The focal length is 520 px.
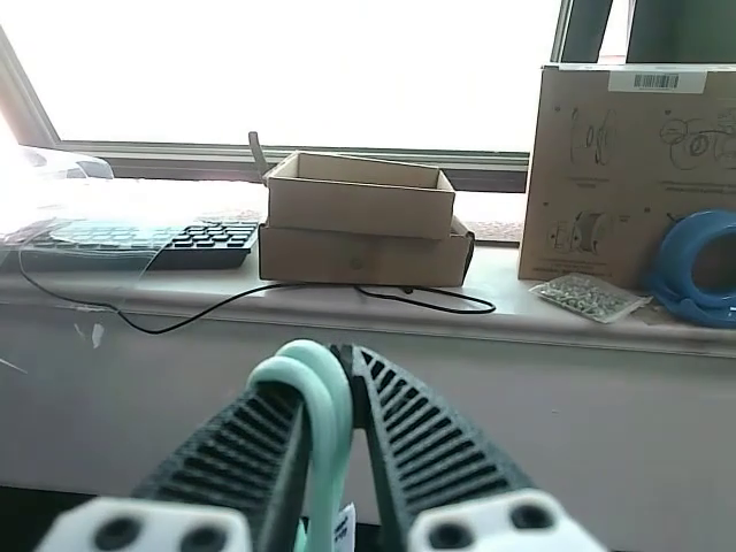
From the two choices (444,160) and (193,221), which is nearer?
(193,221)

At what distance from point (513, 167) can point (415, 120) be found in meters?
0.14

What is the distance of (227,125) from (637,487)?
60.3cm

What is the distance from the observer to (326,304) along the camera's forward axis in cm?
38.7

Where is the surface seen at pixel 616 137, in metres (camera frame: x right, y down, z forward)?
(0.174, -0.103, 0.386)

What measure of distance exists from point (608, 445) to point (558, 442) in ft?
0.13

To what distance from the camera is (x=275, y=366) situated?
0.372ft

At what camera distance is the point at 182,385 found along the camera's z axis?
43.8cm

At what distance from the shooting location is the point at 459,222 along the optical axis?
0.42 meters

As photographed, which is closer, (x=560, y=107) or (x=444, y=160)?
(x=560, y=107)

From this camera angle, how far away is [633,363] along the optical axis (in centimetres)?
39.3

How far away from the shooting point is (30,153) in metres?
0.50

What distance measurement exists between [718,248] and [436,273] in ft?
0.71

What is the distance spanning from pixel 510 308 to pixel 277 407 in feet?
0.99

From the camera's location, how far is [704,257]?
401 millimetres

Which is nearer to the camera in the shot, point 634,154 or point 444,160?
point 634,154

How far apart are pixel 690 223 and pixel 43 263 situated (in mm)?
498

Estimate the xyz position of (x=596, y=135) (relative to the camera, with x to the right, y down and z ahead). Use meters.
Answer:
(0.159, -0.105, 0.387)

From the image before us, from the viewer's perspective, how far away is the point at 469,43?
0.61 meters

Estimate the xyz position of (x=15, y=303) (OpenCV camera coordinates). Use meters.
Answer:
(-0.290, 0.021, 0.411)

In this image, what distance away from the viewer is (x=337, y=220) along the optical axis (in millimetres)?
382
